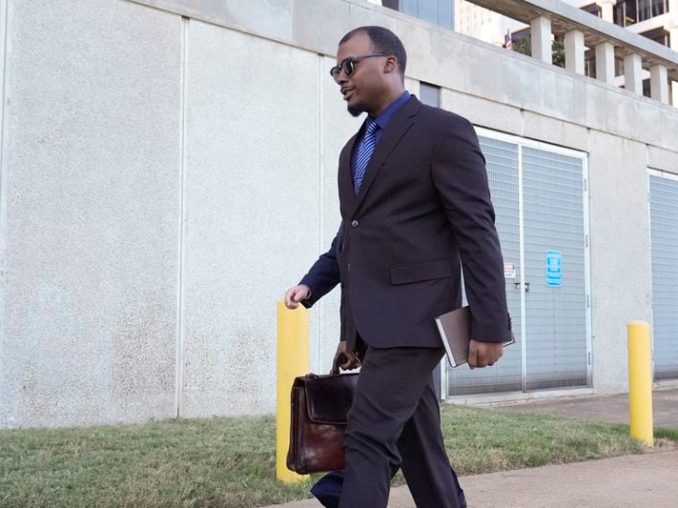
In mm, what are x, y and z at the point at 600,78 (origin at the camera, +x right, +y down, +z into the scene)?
(3818, -2564, 12308)

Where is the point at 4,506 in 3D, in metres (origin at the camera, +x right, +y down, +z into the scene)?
(-1.46, 1.11, 3.66)

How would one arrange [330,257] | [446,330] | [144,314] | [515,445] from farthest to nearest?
[144,314], [515,445], [330,257], [446,330]

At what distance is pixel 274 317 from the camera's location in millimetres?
7888

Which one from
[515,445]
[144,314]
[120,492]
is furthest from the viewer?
[144,314]

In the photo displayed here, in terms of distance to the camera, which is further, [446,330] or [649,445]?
[649,445]

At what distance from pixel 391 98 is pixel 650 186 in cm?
1052

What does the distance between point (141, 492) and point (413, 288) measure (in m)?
1.99

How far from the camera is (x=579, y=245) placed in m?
11.1

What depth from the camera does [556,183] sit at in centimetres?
1079

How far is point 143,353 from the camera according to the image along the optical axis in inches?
275

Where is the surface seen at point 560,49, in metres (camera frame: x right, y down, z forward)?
(8.16, -7.56, 31.06)

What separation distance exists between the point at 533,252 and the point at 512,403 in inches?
75.1

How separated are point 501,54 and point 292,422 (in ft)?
26.9

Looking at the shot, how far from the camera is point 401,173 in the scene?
2.71 m

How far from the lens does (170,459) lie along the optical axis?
15.6ft

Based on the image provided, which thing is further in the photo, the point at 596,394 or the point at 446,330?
the point at 596,394

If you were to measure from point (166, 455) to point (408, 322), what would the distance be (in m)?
2.78

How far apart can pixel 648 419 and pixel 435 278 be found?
4200mm

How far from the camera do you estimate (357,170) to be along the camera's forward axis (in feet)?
9.54

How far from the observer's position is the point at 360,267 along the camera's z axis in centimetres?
275

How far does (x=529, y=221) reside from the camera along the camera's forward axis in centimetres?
1035

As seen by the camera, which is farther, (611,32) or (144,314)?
(611,32)
